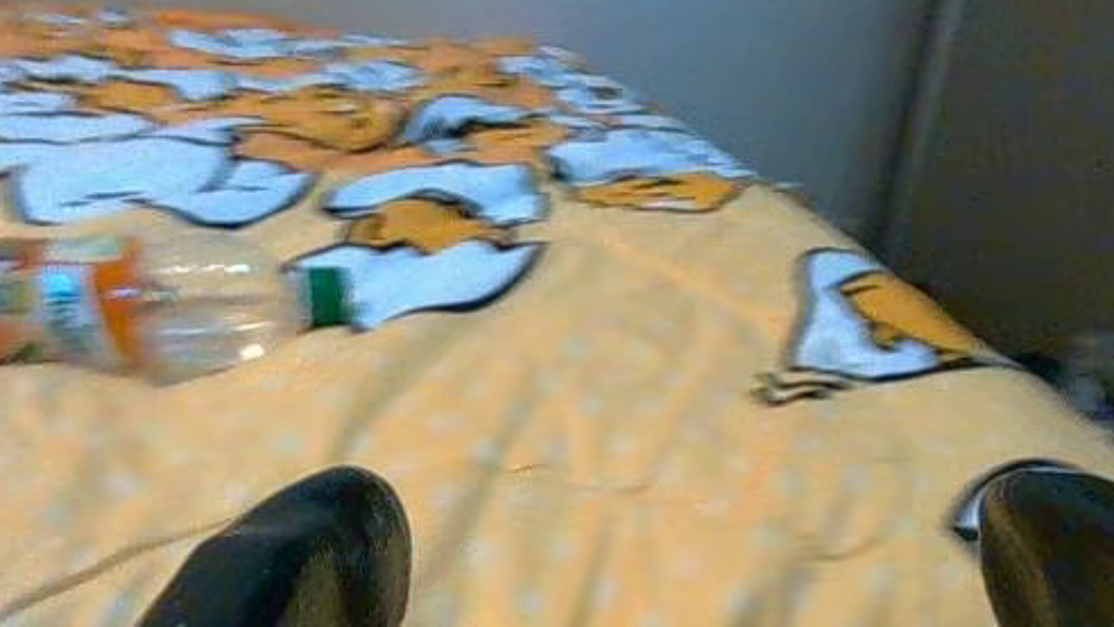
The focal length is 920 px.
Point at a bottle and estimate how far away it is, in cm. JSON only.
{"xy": [193, 304], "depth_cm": 42.5}
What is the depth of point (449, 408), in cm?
37.6
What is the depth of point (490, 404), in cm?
38.3
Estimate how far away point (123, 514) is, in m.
0.306
